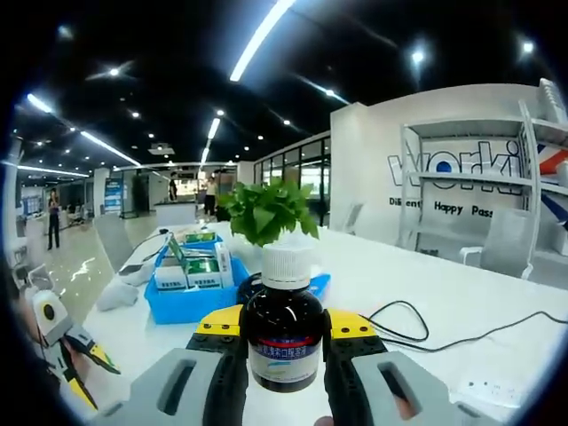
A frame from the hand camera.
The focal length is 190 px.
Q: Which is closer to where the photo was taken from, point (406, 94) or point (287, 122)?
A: Point (406, 94)
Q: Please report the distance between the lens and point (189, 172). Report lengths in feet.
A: Around 19.1 ft
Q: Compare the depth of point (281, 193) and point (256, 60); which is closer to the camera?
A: Point (281, 193)
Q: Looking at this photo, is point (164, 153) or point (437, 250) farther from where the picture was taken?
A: Point (164, 153)
